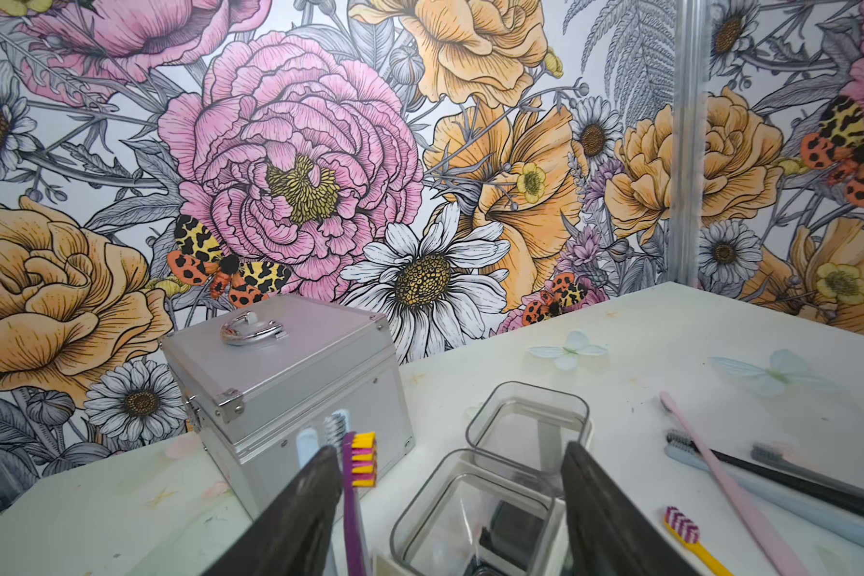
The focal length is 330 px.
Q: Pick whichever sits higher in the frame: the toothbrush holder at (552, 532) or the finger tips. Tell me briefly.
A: The finger tips are higher in the frame.
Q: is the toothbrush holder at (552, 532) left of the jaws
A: No
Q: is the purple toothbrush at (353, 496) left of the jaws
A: Yes
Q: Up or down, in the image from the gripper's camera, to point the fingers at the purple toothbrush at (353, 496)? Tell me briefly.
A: Down from the camera's view.
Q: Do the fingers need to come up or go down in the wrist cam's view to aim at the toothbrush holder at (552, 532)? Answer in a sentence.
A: It's down.
